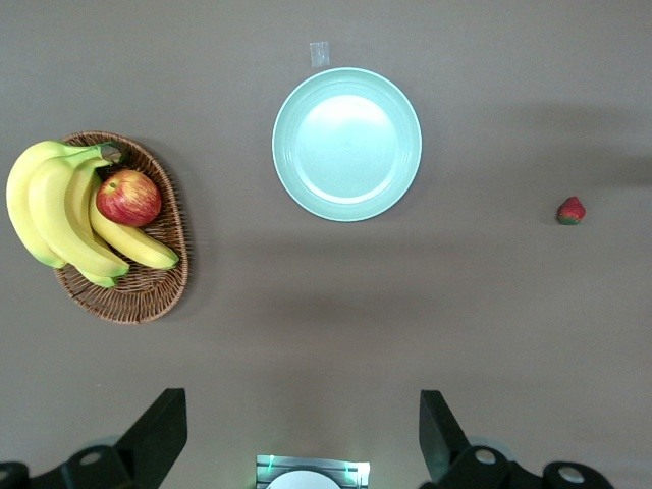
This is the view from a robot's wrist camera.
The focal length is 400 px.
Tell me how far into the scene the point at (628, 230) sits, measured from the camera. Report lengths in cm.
55.0 cm
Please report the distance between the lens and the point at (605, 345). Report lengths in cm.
59.0 cm
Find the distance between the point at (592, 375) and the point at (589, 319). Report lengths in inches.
3.7 in
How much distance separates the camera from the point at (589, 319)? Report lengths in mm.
583 mm
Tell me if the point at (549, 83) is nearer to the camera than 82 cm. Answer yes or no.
yes
